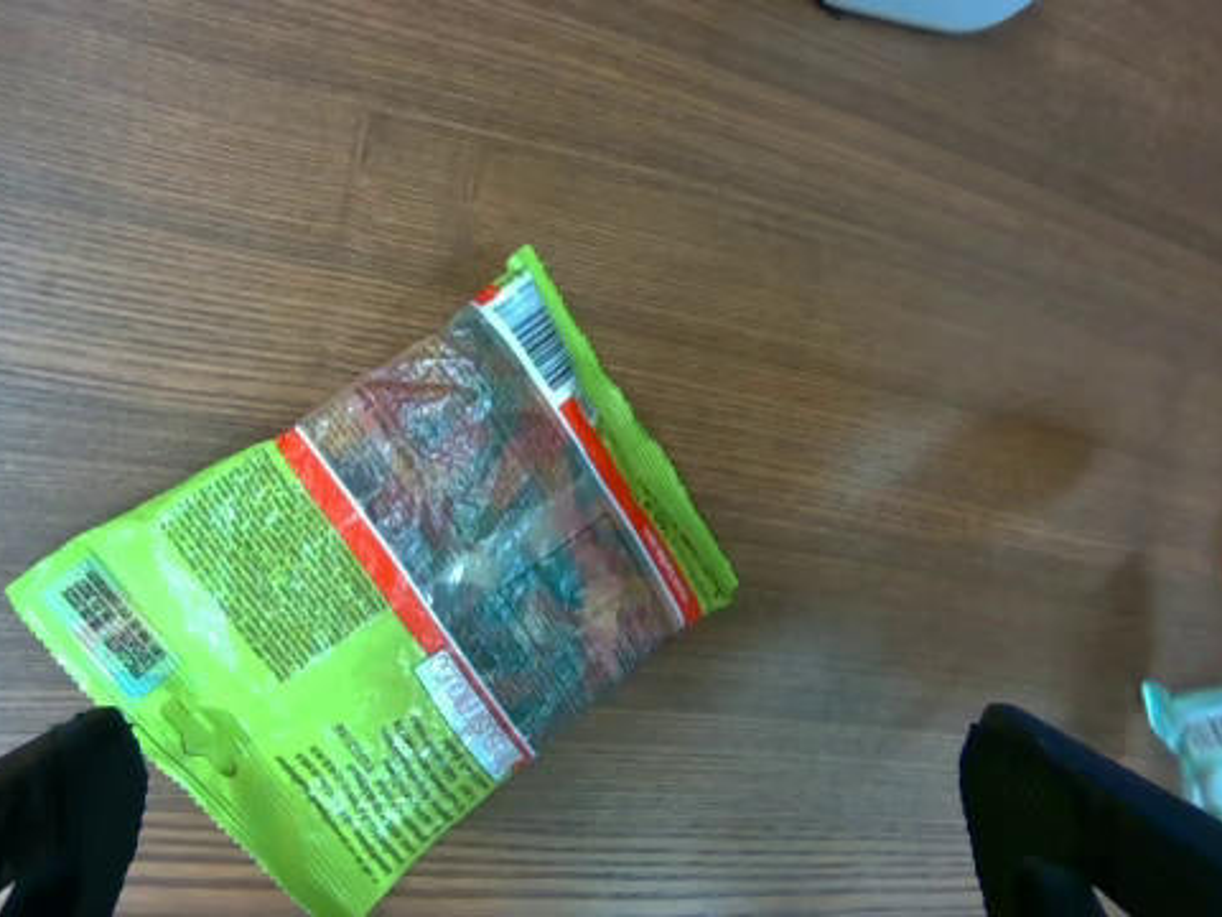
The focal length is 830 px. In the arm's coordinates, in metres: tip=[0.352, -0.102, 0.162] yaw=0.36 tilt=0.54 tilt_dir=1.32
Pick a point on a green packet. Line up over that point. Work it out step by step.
Green packet: pixel (383, 597)
Going straight down, the gripper lands at: (378, 563)
Gap right in the picture ~ 0.002 m
Gap up in the picture ~ -0.011 m
Picture right, in the arm's axes = (cos(yaw), sin(yaw)) = (cos(0.36), sin(0.36)) = (0.936, 0.352)
Picture up, in the arm's axes = (-sin(yaw), cos(yaw)) = (-0.352, 0.936)
Move = gap right * picture right + gap up * picture up = 0.002 * (0.936, 0.352) + (-0.011) * (-0.352, 0.936) = (0.006, -0.010) m
New position = tip + move = (0.352, -0.102) + (0.006, -0.010) = (0.358, -0.112) m
Length of the move = sqrt(0.006**2 + (-0.010)**2) = 0.012 m
Lined up before moving (within 0.02 m)? 0.012 < 0.02, so yes
